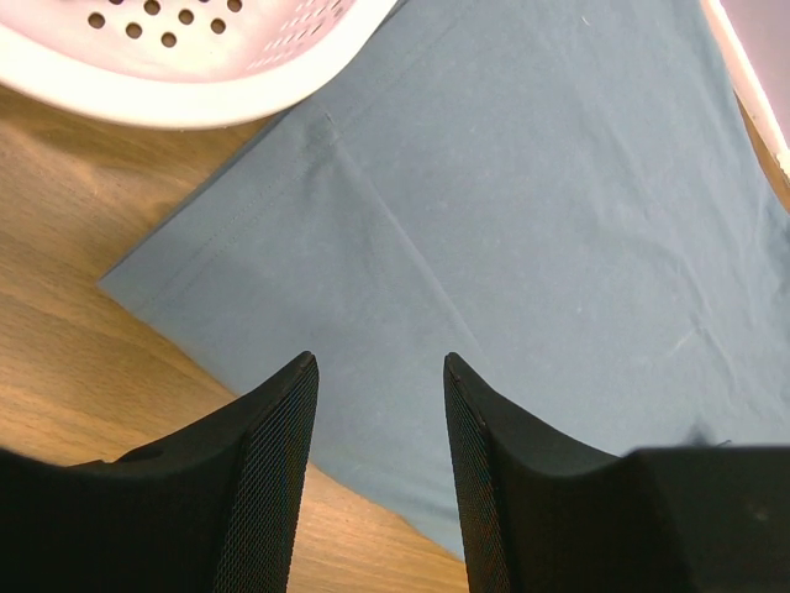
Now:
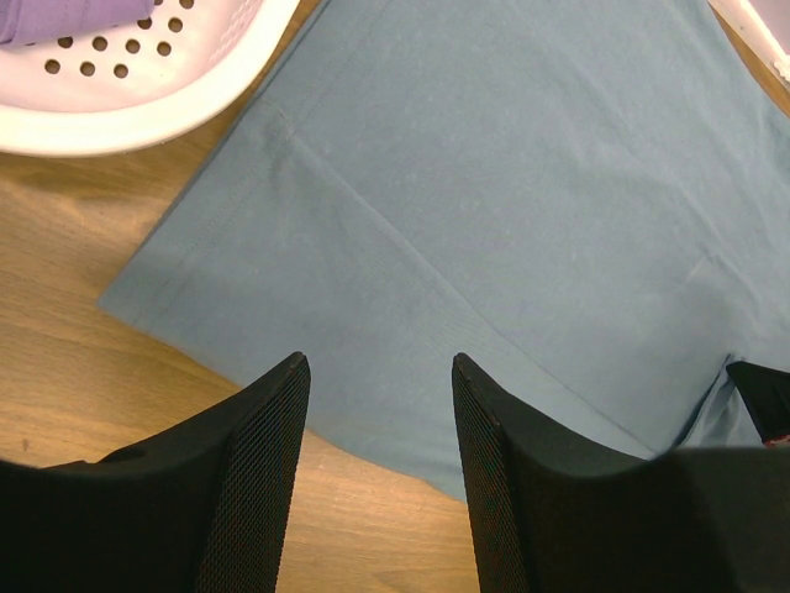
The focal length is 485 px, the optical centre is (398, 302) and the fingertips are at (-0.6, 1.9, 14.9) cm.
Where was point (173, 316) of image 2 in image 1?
[180, 308]
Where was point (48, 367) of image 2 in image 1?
[27, 342]
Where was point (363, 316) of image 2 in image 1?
[372, 338]
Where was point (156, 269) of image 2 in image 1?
[169, 256]
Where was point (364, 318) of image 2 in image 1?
[373, 340]
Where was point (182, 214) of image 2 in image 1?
[206, 202]
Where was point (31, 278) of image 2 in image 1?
[27, 242]
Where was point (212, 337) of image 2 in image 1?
[217, 338]
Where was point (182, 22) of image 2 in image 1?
[241, 3]
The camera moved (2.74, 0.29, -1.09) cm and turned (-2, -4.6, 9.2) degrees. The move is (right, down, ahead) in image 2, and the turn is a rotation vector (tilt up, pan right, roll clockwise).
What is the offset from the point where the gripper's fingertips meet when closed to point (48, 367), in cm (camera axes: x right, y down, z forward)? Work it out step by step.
Match in image 1: (27, 342)
Lens distortion: small
With the camera's turn undone = (27, 342) rotated by (2, 4.6, -9.2) degrees = (95, 376)
Parallax in x = 95 - 48 = 47 px
Pixels from centre = 95 - 398 = -303 px
Depth = (focal length * move right - pixels from centre * move ahead) / parallax = (485 * 2.74 - (-303) * (-1.09)) / 47 = (1328.9 - 330.27) / 47 = 998.63 / 47 = 21.2 cm
Right of the camera: about -15.5 cm
Down from the camera: about 2.9 cm
From the fingertips = (right, down, depth) - fingertips = (-15.5, 2.9, 21.2) - (-0.6, 1.9, 14.9) = (-14.9, 1.0, 6.3) cm
Between the fingers? no
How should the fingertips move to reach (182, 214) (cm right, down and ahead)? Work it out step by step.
Match in image 1: (206, 202)
Lens distortion: small
With the camera's turn undone = (206, 202) rotated by (2, 4.6, -9.2) degrees = (234, 216)
Parallax in x = 234 - 182 = 52 px
Pixels from centre = 234 - 398 = -164 px
Depth = (focal length * move right - pixels from centre * move ahead) / parallax = (485 * 2.74 - (-164) * (-1.09)) / 52 = (1328.9 - 178.76) / 52 = 1150.14 / 52 = 22.1 cm
Right of the camera = (x - centre x) * depth / focal length = (182 - 398) * 22.1 / 485 = -9.8 cm
Down from the camera = (y - centre y) * depth / focal length = (214 - 302) * 22.1 / 485 = -4.0 cm
From the fingertips = (right, down, depth) - fingertips = (-9.8, -4.0, 22.1) - (-0.6, 1.9, 14.9) = (-9.2, -5.9, 7.2) cm
Between the fingers? no
